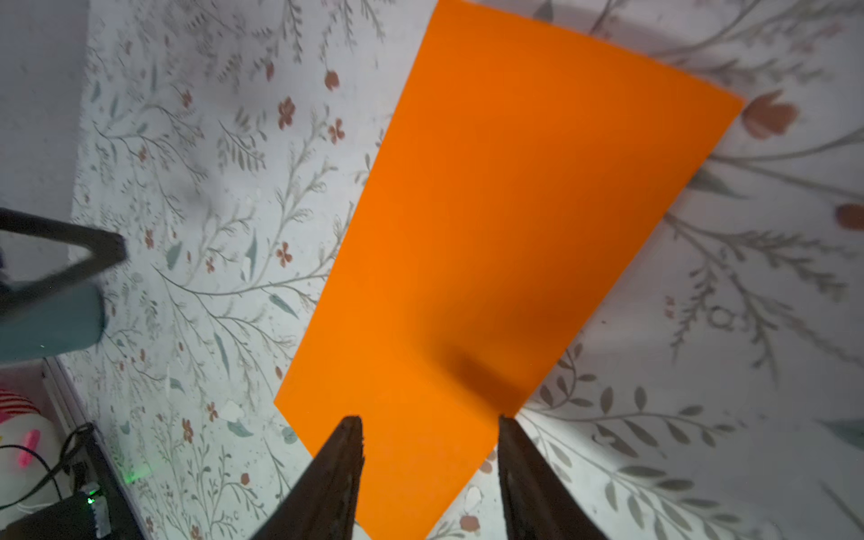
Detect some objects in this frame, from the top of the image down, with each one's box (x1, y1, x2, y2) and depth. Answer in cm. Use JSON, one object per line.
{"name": "orange paper sheet", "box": [276, 0, 742, 540], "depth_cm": 10.6}
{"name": "black cable", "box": [0, 423, 95, 510], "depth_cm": 35.2}

